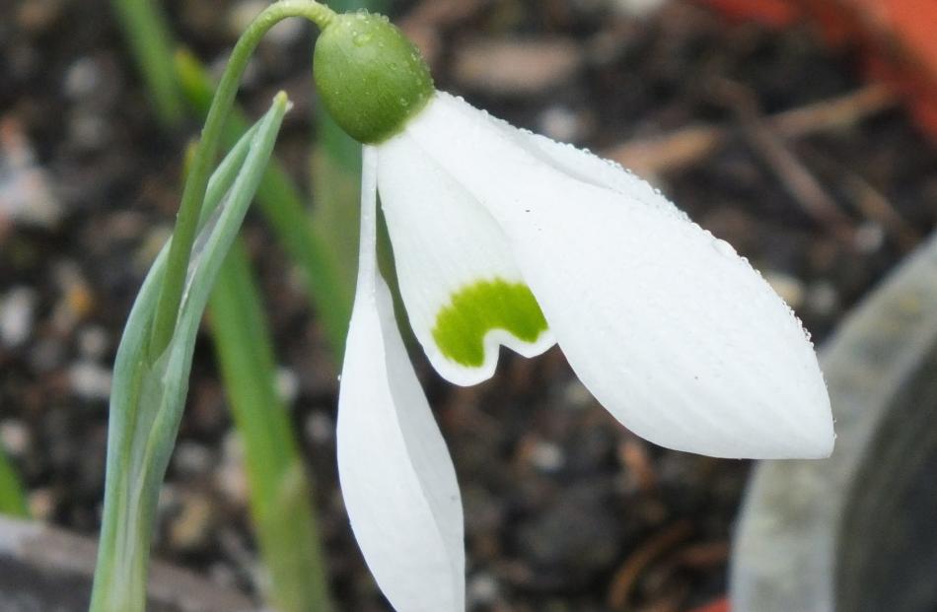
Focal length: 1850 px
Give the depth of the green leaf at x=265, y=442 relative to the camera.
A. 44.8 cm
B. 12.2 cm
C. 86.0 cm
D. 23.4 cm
B. 12.2 cm
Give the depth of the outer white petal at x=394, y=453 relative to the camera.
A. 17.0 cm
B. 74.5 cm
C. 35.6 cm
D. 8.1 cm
D. 8.1 cm
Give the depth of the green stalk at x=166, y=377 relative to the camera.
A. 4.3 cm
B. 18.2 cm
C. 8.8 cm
C. 8.8 cm
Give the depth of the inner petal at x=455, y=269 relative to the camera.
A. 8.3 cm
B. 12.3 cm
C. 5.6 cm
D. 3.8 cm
A. 8.3 cm
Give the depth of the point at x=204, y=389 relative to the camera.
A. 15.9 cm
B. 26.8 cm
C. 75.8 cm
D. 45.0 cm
A. 15.9 cm
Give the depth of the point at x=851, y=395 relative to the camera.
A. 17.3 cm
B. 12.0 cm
B. 12.0 cm
